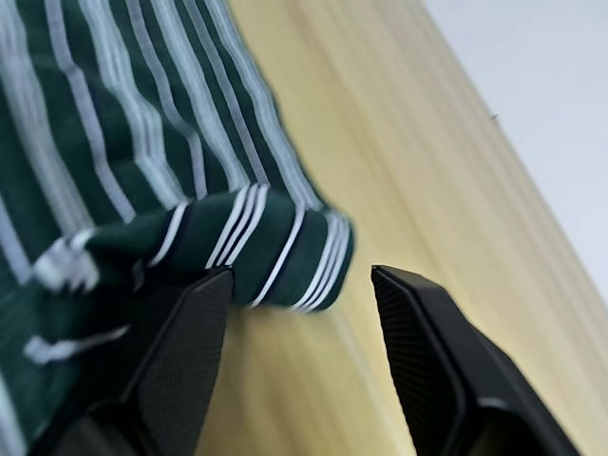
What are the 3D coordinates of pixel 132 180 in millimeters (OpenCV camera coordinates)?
(-63, -24, 106)

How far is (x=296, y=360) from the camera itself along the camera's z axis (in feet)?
0.399

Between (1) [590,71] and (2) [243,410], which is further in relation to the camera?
(1) [590,71]

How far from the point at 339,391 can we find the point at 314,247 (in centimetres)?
6.6

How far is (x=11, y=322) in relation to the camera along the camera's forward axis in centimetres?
7.5

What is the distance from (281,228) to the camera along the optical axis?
4.31 inches

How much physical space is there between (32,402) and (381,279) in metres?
0.100

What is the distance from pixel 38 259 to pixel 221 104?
0.364ft

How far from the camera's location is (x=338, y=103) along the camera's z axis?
227 mm

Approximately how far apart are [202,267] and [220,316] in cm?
2.0

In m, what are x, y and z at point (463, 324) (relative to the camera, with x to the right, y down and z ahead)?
(0.034, 0.017, 0.062)

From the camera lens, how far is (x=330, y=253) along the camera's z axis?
0.413ft

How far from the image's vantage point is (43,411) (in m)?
0.073

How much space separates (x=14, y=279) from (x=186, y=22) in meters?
0.159

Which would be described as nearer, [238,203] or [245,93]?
[238,203]

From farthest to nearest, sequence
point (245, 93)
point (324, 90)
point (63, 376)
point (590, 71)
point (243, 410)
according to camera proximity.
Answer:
point (590, 71)
point (324, 90)
point (245, 93)
point (243, 410)
point (63, 376)

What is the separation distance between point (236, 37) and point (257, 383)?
0.199 m

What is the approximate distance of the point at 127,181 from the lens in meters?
0.104

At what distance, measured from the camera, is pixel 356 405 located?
0.131 m

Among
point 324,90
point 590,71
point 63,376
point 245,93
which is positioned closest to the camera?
point 63,376

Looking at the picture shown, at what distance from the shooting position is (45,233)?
0.086 m

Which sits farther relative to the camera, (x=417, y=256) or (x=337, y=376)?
(x=417, y=256)

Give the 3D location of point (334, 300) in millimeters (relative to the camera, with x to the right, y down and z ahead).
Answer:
(15, 26, 137)
